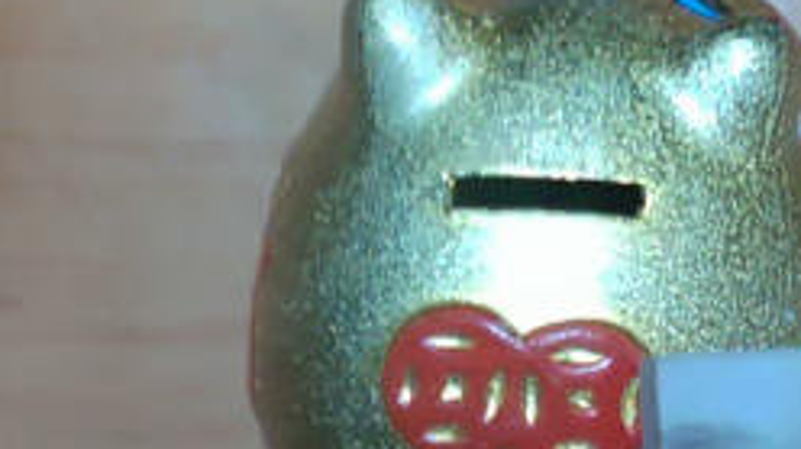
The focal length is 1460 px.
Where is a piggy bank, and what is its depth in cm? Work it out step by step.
Location: (560, 205)
Edge pixels: (269, 445), (777, 15)
Size in pixels = √((777 - 269)² + (445 - 15)²) = 666 px
Physical size ≈ 13.1 cm
Depth = focal length · physical size / size in pixels = 1460 · 13.1 / 666 = 28.7 cm
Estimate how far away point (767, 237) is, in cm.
27.7
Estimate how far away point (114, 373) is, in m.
0.39
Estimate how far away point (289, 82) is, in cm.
38.8
